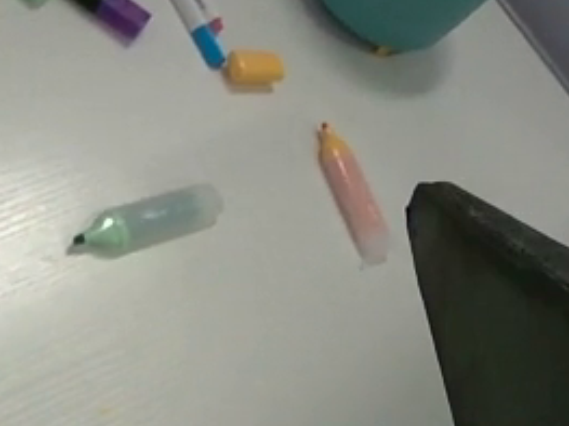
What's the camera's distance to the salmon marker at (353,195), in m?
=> 0.593 m
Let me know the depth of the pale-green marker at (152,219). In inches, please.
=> 19.3 in
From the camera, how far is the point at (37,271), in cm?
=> 44.5 cm
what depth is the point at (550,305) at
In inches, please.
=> 3.9 in
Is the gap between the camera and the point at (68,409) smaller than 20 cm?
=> no
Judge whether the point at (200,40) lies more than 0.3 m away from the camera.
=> yes
